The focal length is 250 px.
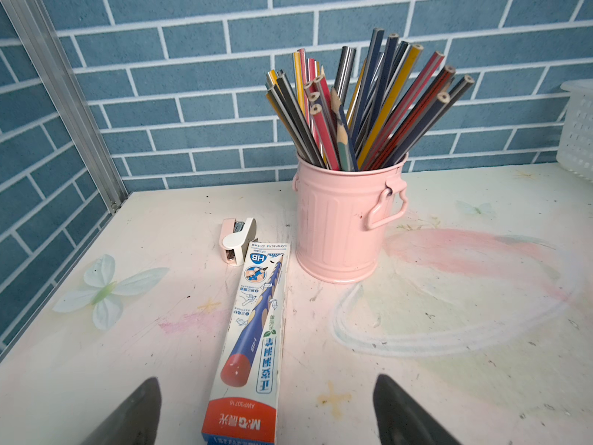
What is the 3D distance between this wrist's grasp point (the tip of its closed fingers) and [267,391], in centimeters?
8.9

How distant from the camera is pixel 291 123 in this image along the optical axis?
0.630ft

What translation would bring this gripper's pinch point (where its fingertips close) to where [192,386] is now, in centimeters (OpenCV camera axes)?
(-6.9, 6.3, 9.0)

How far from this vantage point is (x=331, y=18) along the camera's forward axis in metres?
0.365

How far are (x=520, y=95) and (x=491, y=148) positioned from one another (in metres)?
0.077

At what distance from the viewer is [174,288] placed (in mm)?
258

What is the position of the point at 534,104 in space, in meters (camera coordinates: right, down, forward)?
(0.367, -0.170, 0.460)

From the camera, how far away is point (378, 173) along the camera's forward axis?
20.2 cm

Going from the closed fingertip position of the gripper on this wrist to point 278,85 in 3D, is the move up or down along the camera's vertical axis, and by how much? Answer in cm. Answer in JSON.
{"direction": "up", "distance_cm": 14.6}

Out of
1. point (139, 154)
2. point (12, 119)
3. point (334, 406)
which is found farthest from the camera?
point (139, 154)

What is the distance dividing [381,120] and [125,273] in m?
0.305

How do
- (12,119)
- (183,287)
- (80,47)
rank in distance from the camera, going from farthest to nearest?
(80,47) → (12,119) → (183,287)

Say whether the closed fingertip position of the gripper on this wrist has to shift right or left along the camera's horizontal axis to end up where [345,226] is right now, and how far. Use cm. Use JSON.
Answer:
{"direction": "right", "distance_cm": 5.3}

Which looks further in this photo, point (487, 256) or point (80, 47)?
point (80, 47)

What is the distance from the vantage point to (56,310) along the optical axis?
9.11 inches

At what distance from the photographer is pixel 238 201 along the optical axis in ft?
1.294

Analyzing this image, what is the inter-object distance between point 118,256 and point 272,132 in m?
0.296

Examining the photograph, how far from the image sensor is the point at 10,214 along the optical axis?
0.276 m

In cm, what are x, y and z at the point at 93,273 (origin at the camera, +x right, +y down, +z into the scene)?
(-24.9, 5.8, 27.3)

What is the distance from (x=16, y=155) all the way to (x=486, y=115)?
0.696 meters

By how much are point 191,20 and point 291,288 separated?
1.177 feet

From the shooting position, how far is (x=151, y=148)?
42.5cm

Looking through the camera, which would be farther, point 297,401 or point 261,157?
point 261,157

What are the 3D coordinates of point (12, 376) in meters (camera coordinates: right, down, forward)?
(-0.250, 0.125, 0.179)

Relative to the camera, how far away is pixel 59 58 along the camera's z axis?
1.116ft

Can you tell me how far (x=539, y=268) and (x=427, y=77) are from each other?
24.1cm
